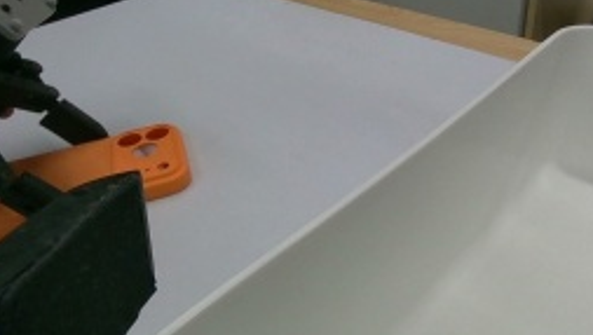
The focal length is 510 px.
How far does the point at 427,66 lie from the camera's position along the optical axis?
43.8 centimetres

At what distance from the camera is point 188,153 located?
0.374 metres

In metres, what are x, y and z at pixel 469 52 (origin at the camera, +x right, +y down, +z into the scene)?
(0.160, -0.106, 0.452)

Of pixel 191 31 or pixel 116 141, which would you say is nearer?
pixel 116 141

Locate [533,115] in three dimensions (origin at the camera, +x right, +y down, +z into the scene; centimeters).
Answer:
(12.7, -2.8, 26.0)

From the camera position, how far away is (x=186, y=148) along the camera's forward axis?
0.360 meters

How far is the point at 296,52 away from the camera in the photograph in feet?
1.617

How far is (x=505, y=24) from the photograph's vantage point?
1.481 m

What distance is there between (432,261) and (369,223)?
6.6cm

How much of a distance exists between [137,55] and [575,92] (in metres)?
0.416

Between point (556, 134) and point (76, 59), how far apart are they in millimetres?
461

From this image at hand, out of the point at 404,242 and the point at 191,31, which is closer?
the point at 404,242

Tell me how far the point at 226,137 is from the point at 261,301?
0.244m

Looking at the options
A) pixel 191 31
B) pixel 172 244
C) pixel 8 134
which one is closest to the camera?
pixel 172 244

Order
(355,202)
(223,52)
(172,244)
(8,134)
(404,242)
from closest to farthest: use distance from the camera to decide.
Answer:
1. (355,202)
2. (404,242)
3. (172,244)
4. (8,134)
5. (223,52)

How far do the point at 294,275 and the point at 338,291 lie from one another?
0.095ft

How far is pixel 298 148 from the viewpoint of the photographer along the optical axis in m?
0.360

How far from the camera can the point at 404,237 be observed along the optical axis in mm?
202

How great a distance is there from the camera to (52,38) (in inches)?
23.48

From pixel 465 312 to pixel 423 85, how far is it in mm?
230

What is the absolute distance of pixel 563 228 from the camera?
262mm

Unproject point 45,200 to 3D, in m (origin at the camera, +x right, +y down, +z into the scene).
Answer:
(-0.139, 0.018, 0.302)

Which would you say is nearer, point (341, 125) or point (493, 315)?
point (493, 315)
